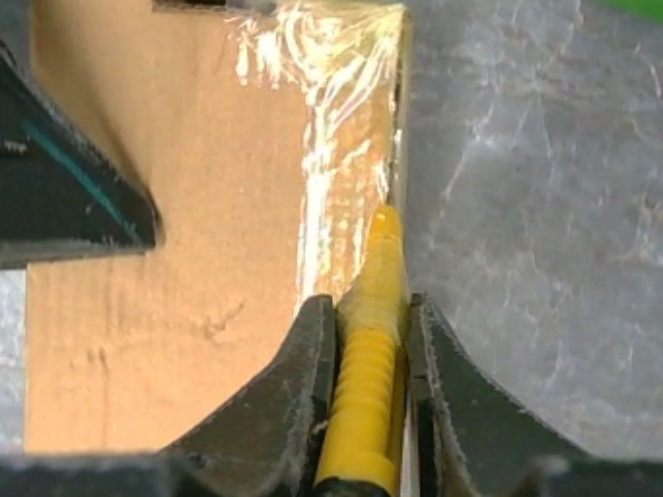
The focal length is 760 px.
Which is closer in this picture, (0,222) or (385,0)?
(0,222)

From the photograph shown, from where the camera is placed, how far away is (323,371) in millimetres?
108

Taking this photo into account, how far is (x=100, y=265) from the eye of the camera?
0.204 metres

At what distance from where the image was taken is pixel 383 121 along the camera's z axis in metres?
0.185

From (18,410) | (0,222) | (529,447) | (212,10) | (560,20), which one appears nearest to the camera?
(529,447)

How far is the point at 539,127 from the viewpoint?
0.767 ft

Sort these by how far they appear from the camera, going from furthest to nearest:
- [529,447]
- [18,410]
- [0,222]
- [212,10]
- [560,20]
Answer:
1. [18,410]
2. [560,20]
3. [212,10]
4. [0,222]
5. [529,447]

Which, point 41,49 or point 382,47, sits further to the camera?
point 41,49

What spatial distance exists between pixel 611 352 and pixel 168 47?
0.166 metres

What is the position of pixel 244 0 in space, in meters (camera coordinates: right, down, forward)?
(-0.022, -0.062, 0.189)

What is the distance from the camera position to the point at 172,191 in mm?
200

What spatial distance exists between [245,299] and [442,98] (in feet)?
0.295

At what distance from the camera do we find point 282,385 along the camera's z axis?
0.101 metres

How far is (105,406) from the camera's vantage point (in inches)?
8.16

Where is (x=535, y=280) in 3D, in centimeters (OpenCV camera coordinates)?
(6.6, 1.0, 24.2)

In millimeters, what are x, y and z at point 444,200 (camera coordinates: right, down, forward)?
(36, -15, 239)

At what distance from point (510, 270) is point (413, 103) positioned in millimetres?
62

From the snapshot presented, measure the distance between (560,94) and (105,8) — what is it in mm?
135

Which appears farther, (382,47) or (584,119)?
(584,119)

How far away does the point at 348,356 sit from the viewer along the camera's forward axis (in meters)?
0.117

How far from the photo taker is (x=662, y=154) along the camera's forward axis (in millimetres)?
233

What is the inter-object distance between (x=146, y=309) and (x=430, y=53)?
0.371ft

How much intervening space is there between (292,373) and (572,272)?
0.160 metres
